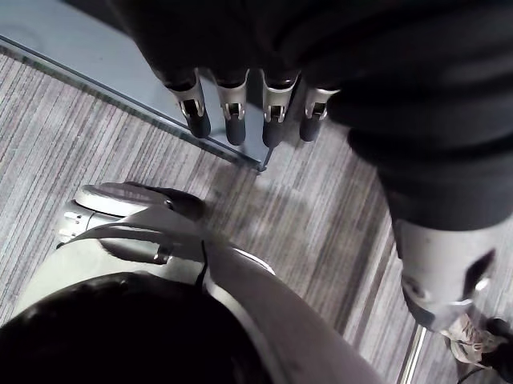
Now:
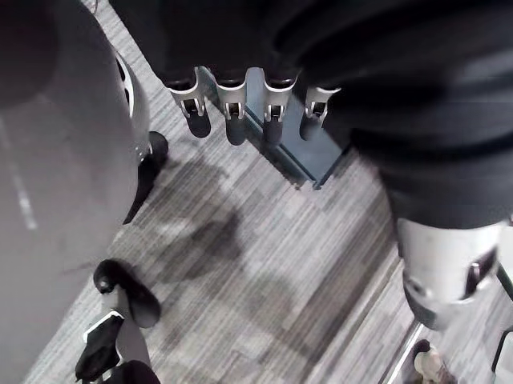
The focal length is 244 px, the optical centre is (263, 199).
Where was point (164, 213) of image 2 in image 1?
hidden
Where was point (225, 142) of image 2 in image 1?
[157, 150]
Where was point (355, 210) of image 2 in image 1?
[332, 175]
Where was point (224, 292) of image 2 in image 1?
hidden
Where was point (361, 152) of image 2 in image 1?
on the gripper
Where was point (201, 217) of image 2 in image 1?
hidden
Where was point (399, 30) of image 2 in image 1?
on the gripper
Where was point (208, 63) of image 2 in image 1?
on the gripper
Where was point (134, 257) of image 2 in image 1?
hidden
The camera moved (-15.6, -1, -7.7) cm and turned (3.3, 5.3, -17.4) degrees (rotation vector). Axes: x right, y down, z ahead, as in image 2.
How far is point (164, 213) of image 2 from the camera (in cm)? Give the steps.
In image 1: hidden, so can't triangulate
Depth ≈ 58.1 cm
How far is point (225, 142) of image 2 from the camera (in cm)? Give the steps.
In image 1: (157, 150)
Lens distortion: small
Without the rotation = (157, 150) rotated by (-3.3, -5.3, 17.4) degrees = (149, 129)
Disparity in x = 149 - 225 = -76 px
Pixels from centre = 149 - 263 = -114 px
Depth = (focal length * move right - pixels from centre * move ahead) / disparity = (244 * (-15.6) - (-114) * (-7.7)) / (-76) = (-3806.4 - 877.8) / (-76) = -4684.2 / (-76) = 61.6 cm
